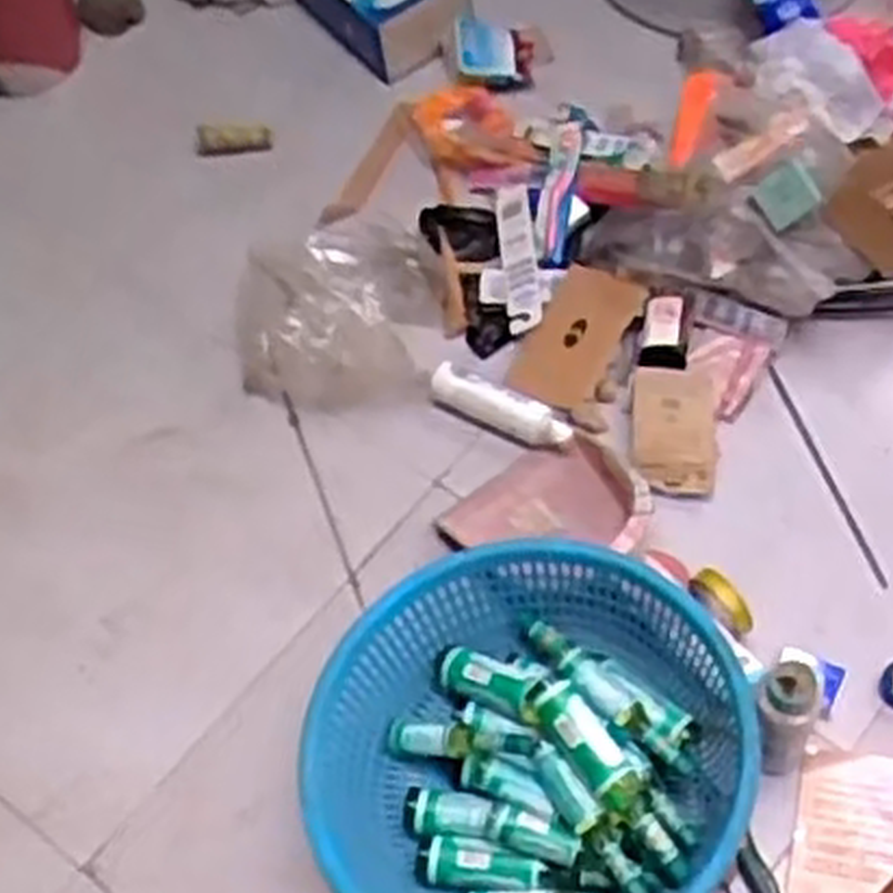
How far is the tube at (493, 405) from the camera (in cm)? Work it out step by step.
Edge pixels: (430, 381), (570, 441)
Actual span ≈ 19.5 cm
Span in the image = √((570 − 430)² + (441 − 381)²) = 152 px
Focal length ≈ 1270 px
Depth = focal length × actual span ÷ span in the image = 1270 × 19.5 ÷ 152 = 162.9 cm
